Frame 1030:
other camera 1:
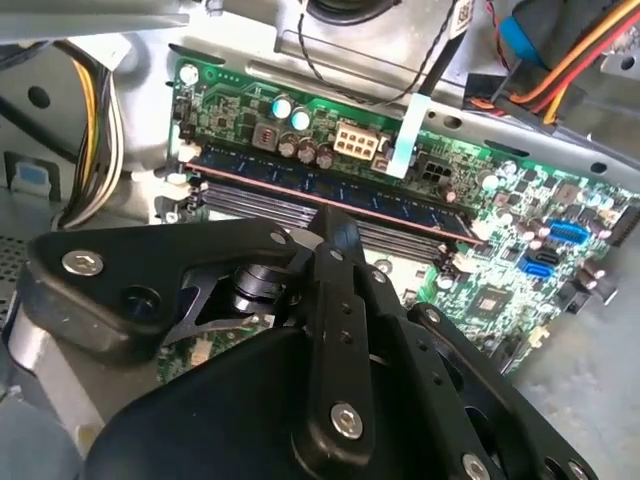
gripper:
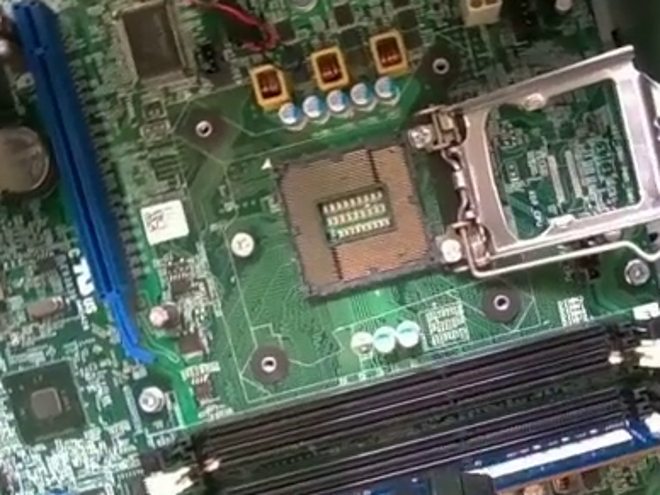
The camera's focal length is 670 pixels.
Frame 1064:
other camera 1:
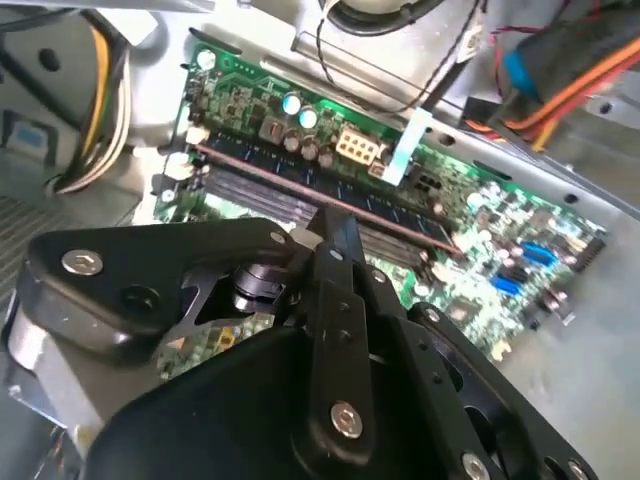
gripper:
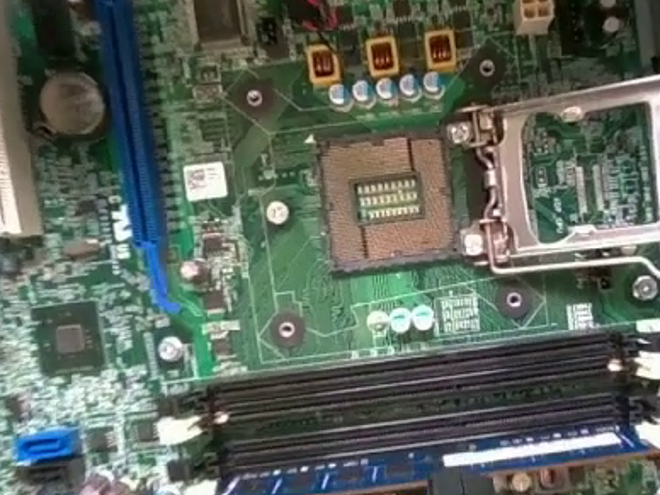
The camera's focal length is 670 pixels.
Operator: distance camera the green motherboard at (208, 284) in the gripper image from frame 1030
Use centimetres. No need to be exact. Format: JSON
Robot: {"result_cm": 21}
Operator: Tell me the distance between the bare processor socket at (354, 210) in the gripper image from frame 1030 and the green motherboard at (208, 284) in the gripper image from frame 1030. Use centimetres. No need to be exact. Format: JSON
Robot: {"result_cm": 5}
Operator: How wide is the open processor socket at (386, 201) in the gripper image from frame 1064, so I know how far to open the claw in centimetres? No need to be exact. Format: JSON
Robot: {"result_cm": 4}
